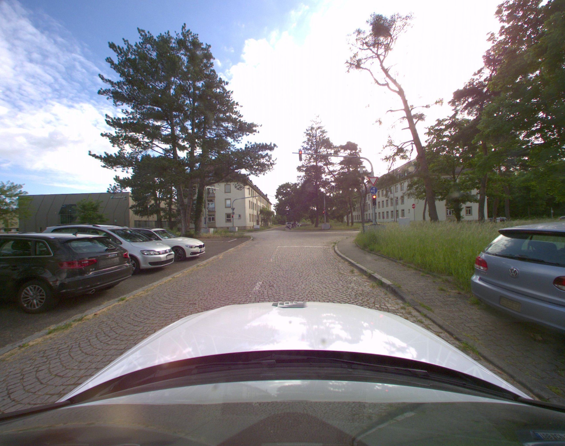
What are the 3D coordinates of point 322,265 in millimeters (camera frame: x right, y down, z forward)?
(1281, 1552, 7602)

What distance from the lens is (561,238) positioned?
2.44m

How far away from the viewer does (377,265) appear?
22.7 feet

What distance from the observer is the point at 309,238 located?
64.6ft

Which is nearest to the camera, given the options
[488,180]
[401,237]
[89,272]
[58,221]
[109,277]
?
[89,272]

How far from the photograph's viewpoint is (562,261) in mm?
2298

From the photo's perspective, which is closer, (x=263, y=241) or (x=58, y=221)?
(x=263, y=241)

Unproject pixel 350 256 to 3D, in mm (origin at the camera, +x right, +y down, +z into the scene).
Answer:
(2696, 1434, 8873)

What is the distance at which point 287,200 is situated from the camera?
56716mm

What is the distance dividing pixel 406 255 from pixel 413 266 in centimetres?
78

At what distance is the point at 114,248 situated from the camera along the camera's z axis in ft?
15.9

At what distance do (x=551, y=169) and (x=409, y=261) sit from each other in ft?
58.0

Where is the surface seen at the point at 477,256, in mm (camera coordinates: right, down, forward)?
(2964, 534, 3281)

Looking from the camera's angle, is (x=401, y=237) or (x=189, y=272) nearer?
(x=189, y=272)

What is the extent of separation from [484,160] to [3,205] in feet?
179

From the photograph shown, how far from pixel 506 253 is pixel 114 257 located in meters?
7.17

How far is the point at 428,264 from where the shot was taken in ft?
18.9

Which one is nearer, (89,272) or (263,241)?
(89,272)

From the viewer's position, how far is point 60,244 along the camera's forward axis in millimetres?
4046

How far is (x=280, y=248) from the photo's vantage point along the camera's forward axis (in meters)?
12.8

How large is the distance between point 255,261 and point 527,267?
749cm

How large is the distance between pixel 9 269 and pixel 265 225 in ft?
220

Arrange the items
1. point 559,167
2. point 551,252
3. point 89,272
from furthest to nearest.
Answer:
point 559,167
point 89,272
point 551,252
